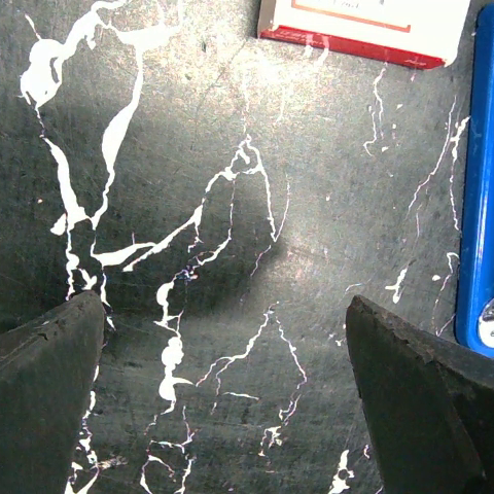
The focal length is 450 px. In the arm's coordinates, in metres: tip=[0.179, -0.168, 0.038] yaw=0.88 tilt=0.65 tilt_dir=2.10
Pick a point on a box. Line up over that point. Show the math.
Box: pixel (399, 31)
Where the gripper would land: (207, 280)
Gap right in the image ~ 0.061 m
Gap up in the image ~ 0.088 m
Image right, in the arm's axes = (cos(yaw), sin(yaw)) = (cos(0.88), sin(0.88)) = (0.637, 0.771)
Image up, in the arm's axes = (-sin(yaw), cos(yaw)) = (-0.771, 0.637)
Move = gap right * image right + gap up * image up = 0.061 * (0.637, 0.771) + 0.088 * (-0.771, 0.637) = (-0.029, 0.103) m
Target = tip + move = (0.179, -0.168) + (-0.029, 0.103) = (0.150, -0.065) m
Distance to move = sqrt((-0.029)**2 + 0.103**2) = 0.107 m
Lined up already (within 0.02 m)? 0.107 >= 0.02, so no
